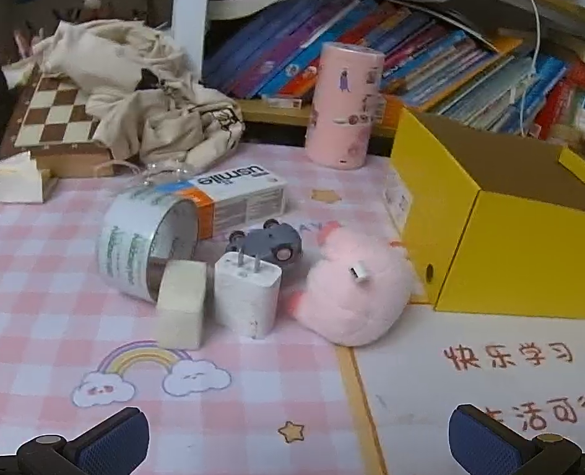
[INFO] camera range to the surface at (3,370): 27 cm
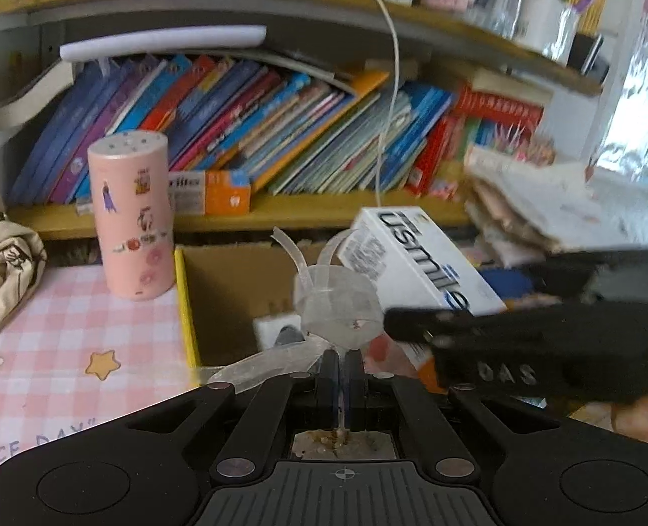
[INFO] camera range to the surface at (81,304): 35 cm
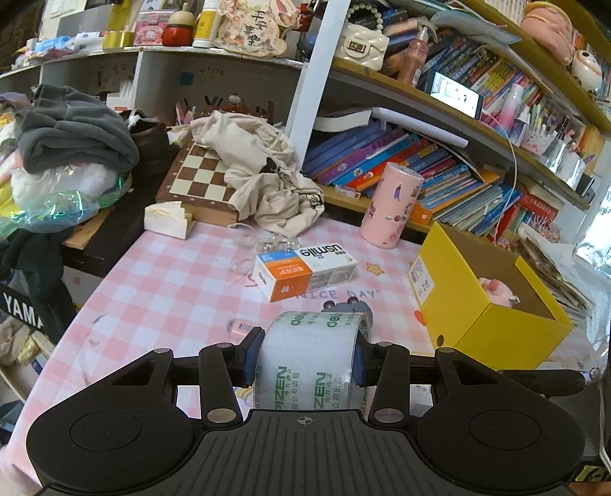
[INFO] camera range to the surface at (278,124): 59 cm
